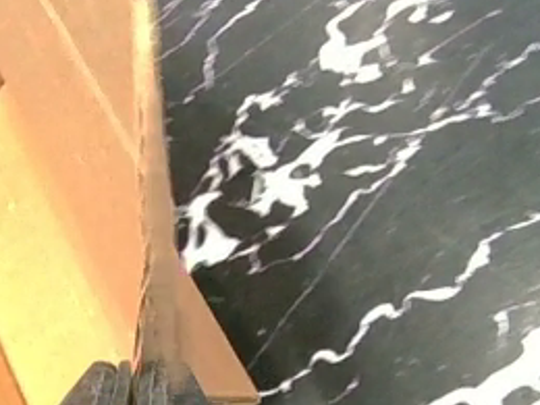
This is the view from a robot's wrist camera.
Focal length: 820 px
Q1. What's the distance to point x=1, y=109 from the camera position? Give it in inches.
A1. 14 inches.

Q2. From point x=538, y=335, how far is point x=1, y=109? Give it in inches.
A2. 9 inches.

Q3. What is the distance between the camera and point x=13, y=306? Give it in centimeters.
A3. 32 centimeters.

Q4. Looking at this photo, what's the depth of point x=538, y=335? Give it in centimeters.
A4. 25 centimeters.

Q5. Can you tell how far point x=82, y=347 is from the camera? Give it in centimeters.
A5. 30 centimeters.

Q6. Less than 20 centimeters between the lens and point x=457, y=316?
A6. No.

